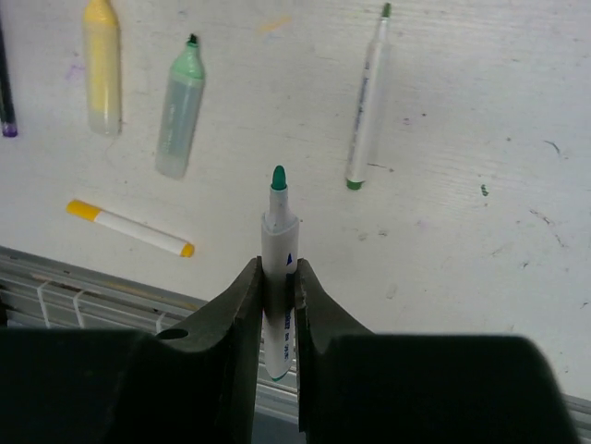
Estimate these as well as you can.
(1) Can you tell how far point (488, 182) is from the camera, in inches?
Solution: Somewhere near 9.3 in.
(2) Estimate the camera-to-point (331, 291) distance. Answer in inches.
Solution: It's about 11.9 in away.
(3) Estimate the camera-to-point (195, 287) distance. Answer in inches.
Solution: Around 13.3 in.
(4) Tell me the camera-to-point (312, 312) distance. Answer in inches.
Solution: Estimated at 3.6 in.
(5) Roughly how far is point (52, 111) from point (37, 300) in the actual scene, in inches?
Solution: 9.2 in
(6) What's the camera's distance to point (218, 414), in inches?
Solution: It's roughly 2.6 in from the lens.
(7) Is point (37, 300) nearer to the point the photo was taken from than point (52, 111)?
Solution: No
